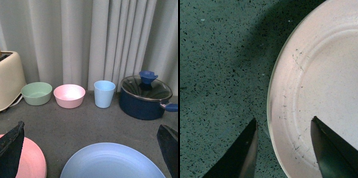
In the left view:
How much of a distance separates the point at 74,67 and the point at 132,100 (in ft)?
0.840

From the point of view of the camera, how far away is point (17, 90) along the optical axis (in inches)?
23.12

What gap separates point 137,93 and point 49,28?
0.385 m

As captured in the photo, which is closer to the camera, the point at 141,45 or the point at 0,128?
the point at 0,128

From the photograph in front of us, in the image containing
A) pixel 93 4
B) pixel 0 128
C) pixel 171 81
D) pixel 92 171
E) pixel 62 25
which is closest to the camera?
pixel 92 171

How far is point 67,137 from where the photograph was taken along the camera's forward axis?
45.3 cm

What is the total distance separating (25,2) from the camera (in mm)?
551

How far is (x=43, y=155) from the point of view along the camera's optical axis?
1.170 ft

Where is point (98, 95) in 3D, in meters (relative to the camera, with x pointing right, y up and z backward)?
(0.031, -0.023, -0.565)

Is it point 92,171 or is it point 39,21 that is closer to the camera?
point 92,171

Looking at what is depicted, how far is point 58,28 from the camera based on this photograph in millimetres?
595

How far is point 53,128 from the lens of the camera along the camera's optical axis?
0.480 meters

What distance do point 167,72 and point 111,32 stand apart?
281 millimetres

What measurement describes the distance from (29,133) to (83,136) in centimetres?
15.7

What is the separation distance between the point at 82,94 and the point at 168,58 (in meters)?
0.343

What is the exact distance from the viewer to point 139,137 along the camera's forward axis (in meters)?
0.471

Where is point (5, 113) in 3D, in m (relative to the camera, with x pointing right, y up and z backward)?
(-0.287, -0.085, -0.526)

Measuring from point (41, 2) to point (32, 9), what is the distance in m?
0.039

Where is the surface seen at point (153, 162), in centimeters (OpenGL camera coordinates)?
(15.9, -18.2, -40.2)

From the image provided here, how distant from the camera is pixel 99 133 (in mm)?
473

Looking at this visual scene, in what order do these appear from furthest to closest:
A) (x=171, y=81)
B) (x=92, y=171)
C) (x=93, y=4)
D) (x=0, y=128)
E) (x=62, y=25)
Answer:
(x=171, y=81) > (x=62, y=25) > (x=93, y=4) > (x=0, y=128) > (x=92, y=171)

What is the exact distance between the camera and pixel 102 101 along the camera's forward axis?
1.868 feet

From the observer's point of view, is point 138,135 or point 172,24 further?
point 172,24
